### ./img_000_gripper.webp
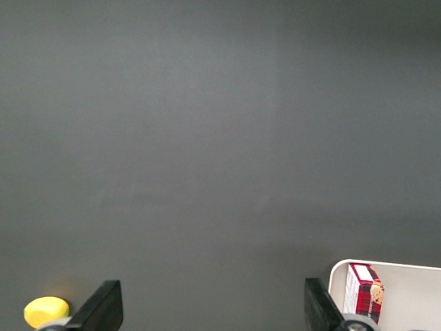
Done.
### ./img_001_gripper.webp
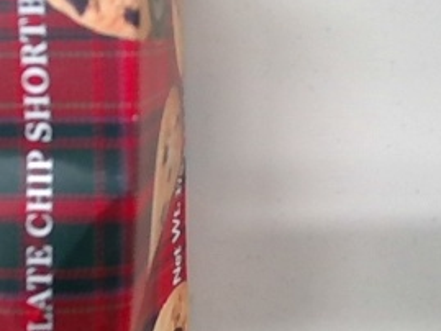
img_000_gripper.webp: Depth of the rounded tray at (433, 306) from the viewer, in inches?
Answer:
approximately 21.5 inches
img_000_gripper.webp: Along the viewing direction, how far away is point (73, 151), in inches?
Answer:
approximately 23.3 inches
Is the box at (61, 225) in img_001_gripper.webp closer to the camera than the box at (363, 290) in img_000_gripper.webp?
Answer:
yes
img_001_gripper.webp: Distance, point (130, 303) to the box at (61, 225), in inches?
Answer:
approximately 0.7 inches
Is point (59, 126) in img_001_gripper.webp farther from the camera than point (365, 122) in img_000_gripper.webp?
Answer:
no
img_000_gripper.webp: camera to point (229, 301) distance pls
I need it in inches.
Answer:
approximately 23.3 inches
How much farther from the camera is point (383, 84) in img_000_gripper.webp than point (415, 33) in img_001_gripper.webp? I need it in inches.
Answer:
13.0 inches
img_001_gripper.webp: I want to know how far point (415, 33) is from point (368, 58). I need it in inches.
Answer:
approximately 0.6 inches
